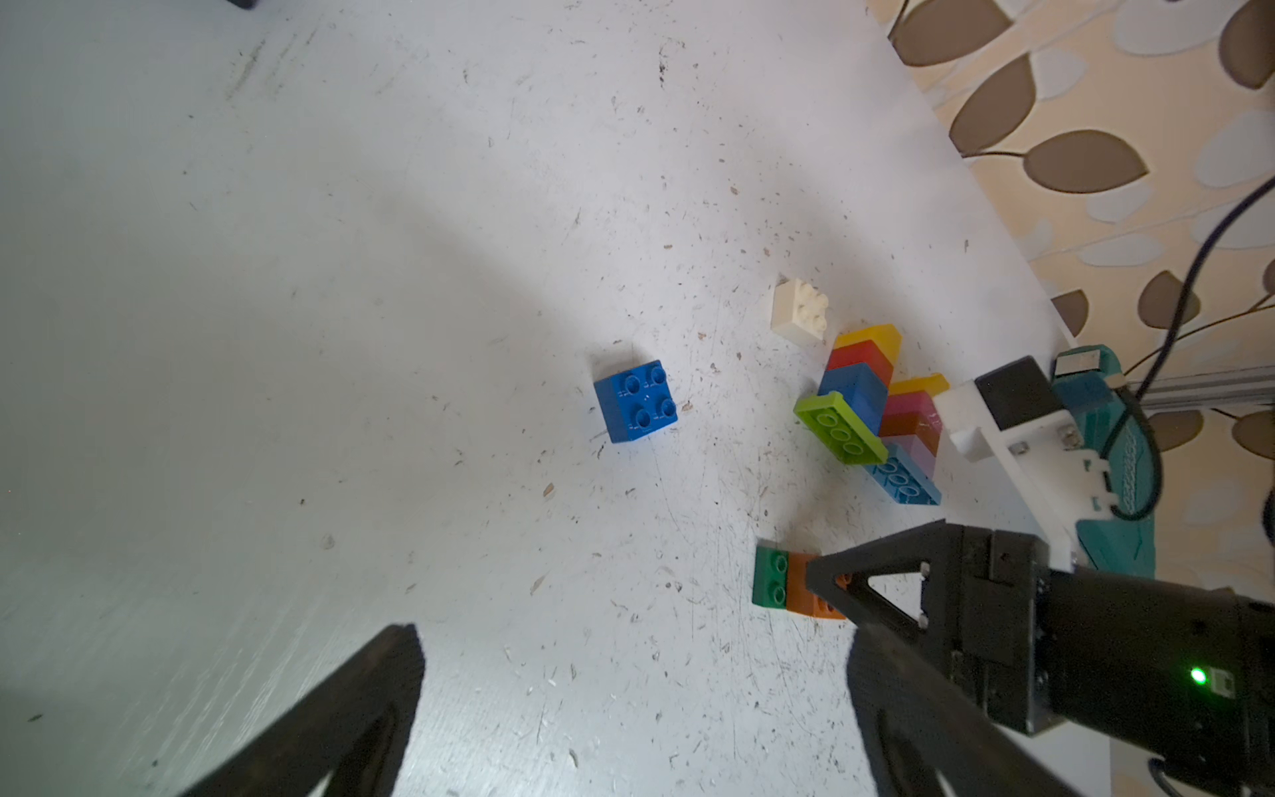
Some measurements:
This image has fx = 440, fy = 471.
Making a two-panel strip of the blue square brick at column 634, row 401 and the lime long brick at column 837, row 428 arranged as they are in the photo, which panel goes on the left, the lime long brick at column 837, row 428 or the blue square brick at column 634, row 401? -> The blue square brick
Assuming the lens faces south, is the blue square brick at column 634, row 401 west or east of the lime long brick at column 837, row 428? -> East
